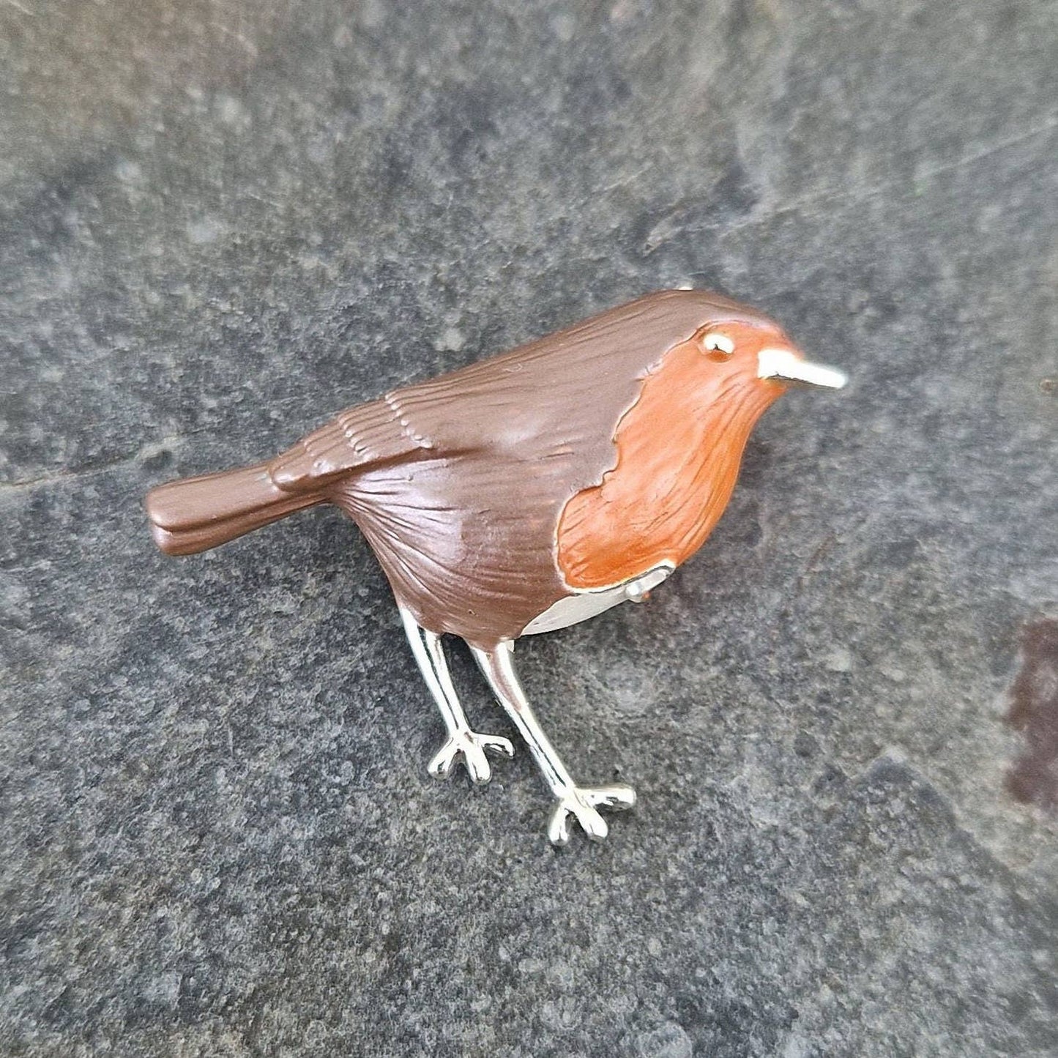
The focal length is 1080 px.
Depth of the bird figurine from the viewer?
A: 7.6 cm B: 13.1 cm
A: 7.6 cm

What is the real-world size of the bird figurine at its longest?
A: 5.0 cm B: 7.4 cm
A: 5.0 cm

